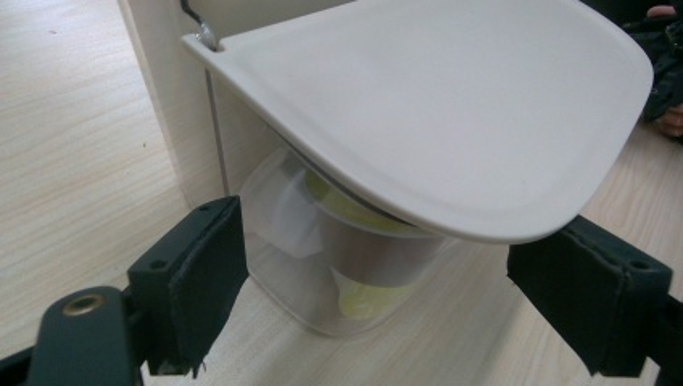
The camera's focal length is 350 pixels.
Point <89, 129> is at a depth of 21.2 centimetres.
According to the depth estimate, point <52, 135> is 20.4 centimetres from the camera.
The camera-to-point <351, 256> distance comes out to 10.5 centimetres.
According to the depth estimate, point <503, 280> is 20.5 centimetres from the camera.
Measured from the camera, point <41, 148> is 19.7 centimetres away.
